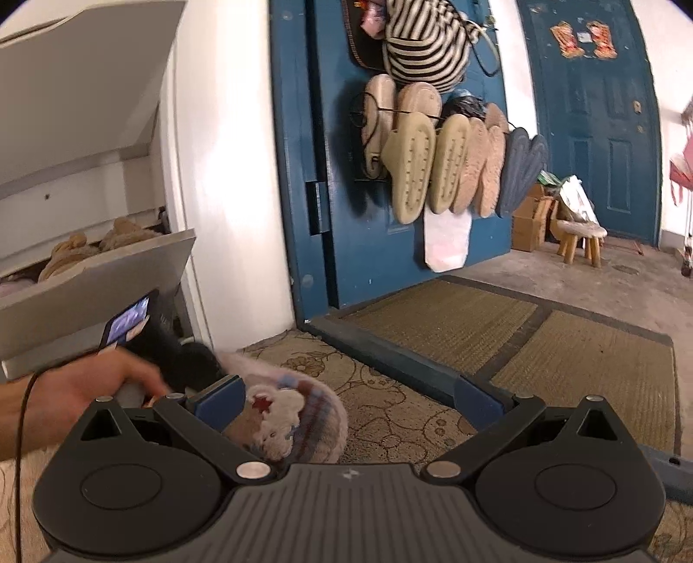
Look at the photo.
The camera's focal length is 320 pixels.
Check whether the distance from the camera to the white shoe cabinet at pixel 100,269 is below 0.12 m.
No
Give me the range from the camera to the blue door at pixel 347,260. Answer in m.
0.755 m
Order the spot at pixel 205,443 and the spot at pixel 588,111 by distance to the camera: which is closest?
The spot at pixel 205,443
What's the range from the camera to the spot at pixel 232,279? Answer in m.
0.608 m
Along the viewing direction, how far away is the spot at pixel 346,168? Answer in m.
0.686 m
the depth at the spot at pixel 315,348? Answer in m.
0.594 m
